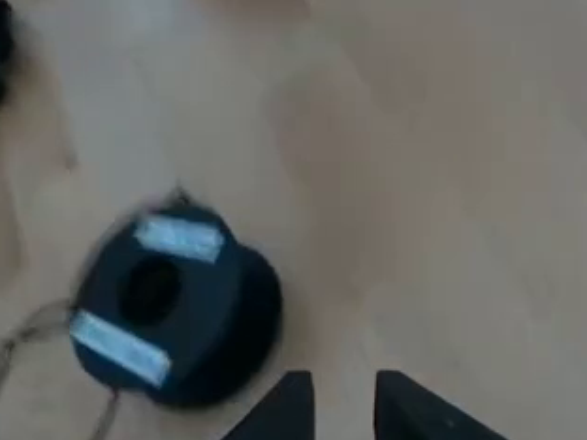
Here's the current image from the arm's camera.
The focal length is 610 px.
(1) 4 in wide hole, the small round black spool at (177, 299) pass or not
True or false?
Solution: true
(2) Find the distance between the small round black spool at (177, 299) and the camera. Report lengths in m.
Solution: 0.192 m
